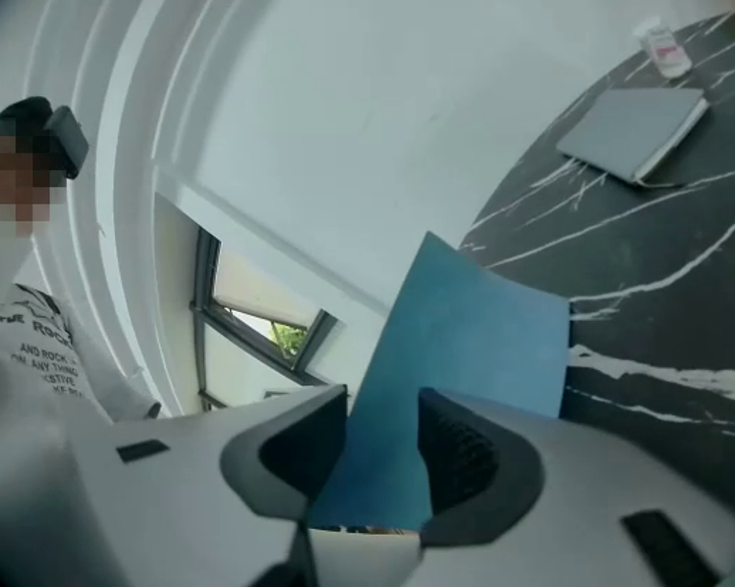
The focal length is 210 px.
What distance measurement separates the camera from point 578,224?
179 mm

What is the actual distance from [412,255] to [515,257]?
35.7 centimetres

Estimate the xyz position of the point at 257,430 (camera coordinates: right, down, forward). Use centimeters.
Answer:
(-3.4, 4.2, 5.7)

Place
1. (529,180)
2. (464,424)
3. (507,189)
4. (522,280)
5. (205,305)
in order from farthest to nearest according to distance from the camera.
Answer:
1. (205,305)
2. (507,189)
3. (529,180)
4. (522,280)
5. (464,424)

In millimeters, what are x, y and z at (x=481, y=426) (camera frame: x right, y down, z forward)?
(37, 45, 60)

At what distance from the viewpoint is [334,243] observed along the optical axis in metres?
0.64

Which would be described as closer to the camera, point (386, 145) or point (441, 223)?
point (386, 145)

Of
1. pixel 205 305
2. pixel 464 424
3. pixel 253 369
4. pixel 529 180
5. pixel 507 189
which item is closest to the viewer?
pixel 464 424

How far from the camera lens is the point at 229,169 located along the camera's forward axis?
0.58 metres

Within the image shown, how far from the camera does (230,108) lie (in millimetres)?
480

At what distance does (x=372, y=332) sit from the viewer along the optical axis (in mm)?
736

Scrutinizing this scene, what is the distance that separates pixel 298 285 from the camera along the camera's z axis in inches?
27.15

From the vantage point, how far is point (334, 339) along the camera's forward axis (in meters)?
1.21

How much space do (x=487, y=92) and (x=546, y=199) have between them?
368mm

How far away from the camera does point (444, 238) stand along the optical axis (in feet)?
1.87

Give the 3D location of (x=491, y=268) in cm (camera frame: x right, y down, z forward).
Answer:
(20.9, -4.0, 32.4)

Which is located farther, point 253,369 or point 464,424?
point 253,369

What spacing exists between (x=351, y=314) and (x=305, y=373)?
90.4 cm

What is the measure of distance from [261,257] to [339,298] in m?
0.29

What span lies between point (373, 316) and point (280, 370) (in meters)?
1.00

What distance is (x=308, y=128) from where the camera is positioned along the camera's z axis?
0.49 meters

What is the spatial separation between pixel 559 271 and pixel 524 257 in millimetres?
77

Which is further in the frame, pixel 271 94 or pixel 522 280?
pixel 271 94
